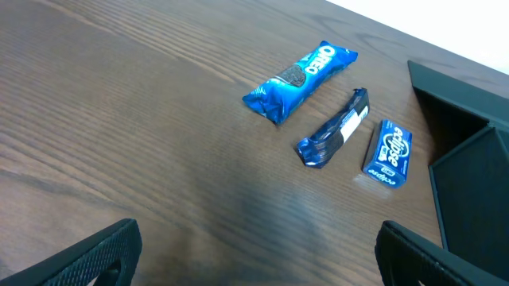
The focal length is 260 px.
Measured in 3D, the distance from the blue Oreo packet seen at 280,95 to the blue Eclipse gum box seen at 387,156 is 13 cm.
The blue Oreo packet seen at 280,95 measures 4 cm across.
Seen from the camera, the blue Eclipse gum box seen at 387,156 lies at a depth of 27 cm.
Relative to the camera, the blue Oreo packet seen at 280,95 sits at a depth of 26 cm.
